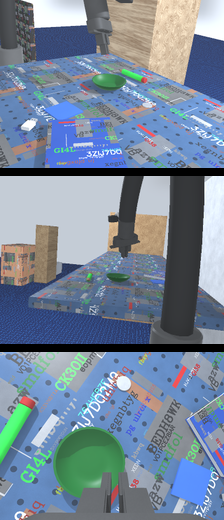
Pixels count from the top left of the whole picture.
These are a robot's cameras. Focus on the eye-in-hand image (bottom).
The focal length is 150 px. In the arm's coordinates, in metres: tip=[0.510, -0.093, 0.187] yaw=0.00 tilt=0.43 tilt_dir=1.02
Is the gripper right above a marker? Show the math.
Marker: pixel (15, 425)
Where the gripper would land: (99, 467)
Gap right in the picture ≈ -0.108 m
Gap up in the picture ≈ 0.057 m
Picture right, in the arm's axes = (cos(yaw), sin(yaw)) = (cos(0.00), sin(0.00)) = (1.000, 0.000)
Picture up, in the arm's axes = (-sin(yaw), cos(yaw)) = (0.000, 1.000)
Move = gap right × picture right + gap up × picture up = -0.108 × (1.000, 0.000) + 0.057 × (0.000, 1.000) = (-0.108, 0.057) m
Goal = tip + move = (0.510, -0.093) + (-0.108, 0.057) = (0.402, -0.036) m
Length of the move = √((-0.108)² + 0.057²) = 0.122 m
Lined up (within 0.02 m)? 0.122 ≥ 0.02, so no
